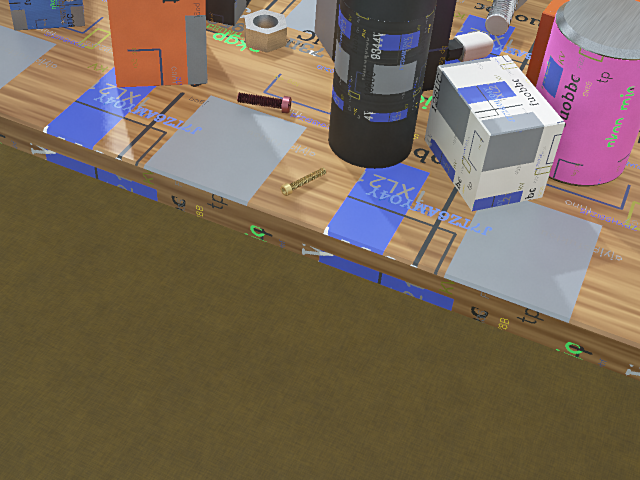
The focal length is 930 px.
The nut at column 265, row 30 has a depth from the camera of 721 mm.
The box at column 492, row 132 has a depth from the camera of 568 mm.
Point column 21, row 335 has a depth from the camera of 1536 mm.
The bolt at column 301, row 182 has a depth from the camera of 613 mm.
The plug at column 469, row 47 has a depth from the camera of 727 mm.
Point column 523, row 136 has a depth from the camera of 577 mm.
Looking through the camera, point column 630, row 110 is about 590 mm away.
